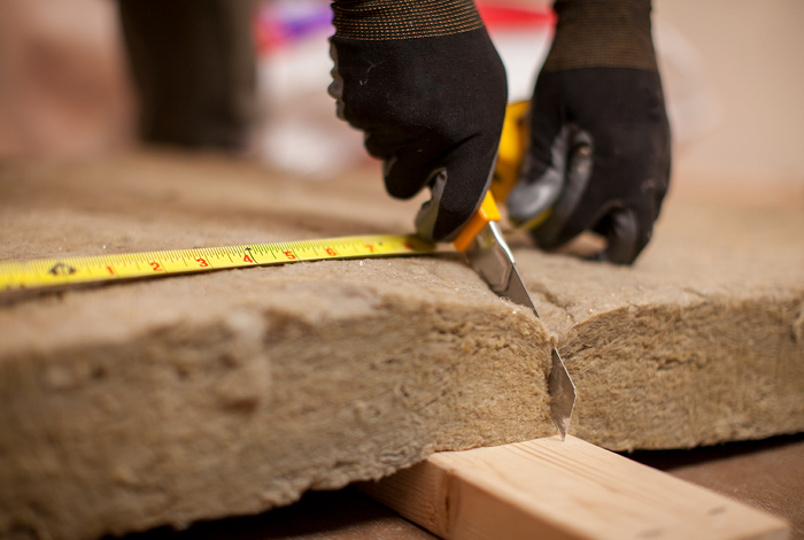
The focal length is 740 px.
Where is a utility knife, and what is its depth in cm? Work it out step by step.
Pixel: (512, 290)
Edges: (476, 214), (565, 437)
Span in the image = √((565 - 476)² + (437 - 214)²) = 240 px
Actual span ≈ 13.0 cm
Distance = focal length × actual span / span in the image = 740 × 13.0 / 240 = 40.1 cm
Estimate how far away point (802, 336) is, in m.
0.444
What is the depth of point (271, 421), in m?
0.308
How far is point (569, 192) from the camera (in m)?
0.460
